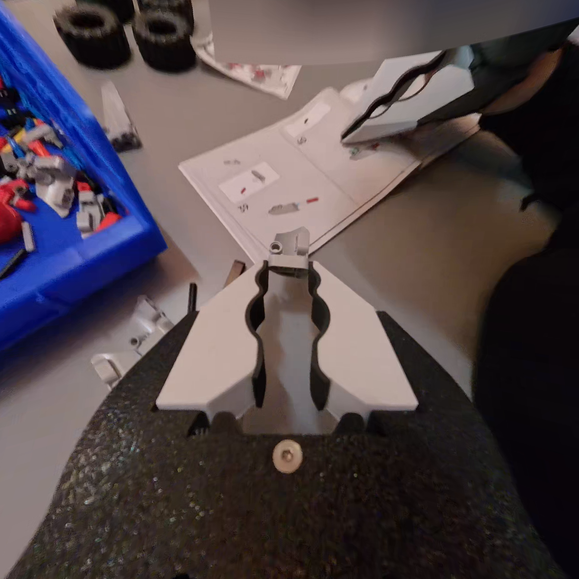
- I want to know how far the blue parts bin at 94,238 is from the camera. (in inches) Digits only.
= 5.1
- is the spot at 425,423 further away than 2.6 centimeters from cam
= Yes
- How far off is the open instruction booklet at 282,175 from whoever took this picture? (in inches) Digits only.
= 8.8
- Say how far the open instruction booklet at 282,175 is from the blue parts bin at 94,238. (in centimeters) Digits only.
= 15.6
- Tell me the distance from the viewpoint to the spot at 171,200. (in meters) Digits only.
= 0.201
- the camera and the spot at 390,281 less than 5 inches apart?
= No
